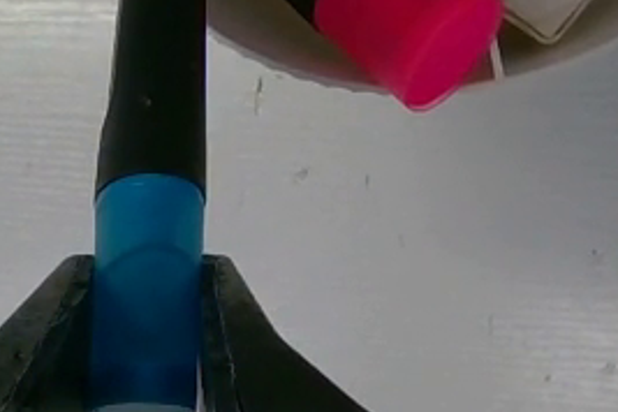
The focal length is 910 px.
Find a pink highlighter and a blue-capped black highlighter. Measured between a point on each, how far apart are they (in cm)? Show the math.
Pink highlighter: pixel (401, 8), depth ≈ 17.3 cm
Blue-capped black highlighter: pixel (153, 140), depth ≈ 14.1 cm
Difference across the image ≈ 5.3 cm
Depth difference = 17.3 − 14.1 = 3.2 cm
Straight-line distance = √(difference across the image² + depth difference²) = √(5.3² + 3.2²) = 6.2 cm
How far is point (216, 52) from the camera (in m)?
0.286
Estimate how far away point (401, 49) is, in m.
0.172
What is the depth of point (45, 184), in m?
0.315
